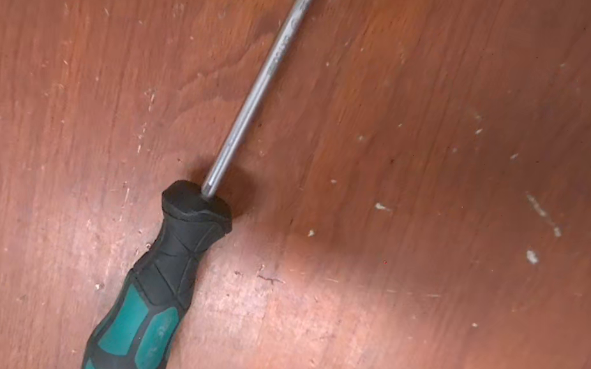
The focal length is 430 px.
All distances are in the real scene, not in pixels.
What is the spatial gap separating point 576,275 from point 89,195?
7.64 inches

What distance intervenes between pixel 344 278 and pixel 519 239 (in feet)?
0.21

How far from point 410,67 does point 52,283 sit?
6.82 inches

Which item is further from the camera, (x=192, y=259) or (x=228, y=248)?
(x=228, y=248)

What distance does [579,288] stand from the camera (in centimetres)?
18.1

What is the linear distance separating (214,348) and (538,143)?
0.482 feet

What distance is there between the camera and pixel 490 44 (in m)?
0.17

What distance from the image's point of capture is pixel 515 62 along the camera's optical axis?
0.562 feet

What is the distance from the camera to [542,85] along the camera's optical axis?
0.567 feet

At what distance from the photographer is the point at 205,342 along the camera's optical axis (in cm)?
18.2

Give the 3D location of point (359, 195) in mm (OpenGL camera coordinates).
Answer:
(23, -5, -176)

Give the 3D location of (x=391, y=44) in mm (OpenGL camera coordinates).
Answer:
(33, 48, -170)

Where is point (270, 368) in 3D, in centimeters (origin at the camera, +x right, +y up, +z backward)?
(-1.2, -7.4, -18.4)

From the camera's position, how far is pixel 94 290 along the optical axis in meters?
0.18

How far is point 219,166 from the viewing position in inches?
6.64

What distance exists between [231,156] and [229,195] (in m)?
0.02

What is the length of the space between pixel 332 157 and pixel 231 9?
0.07 metres

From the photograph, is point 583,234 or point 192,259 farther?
point 583,234

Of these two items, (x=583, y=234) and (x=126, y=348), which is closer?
(x=126, y=348)

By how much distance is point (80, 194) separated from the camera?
175 mm

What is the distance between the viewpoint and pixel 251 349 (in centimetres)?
18.3
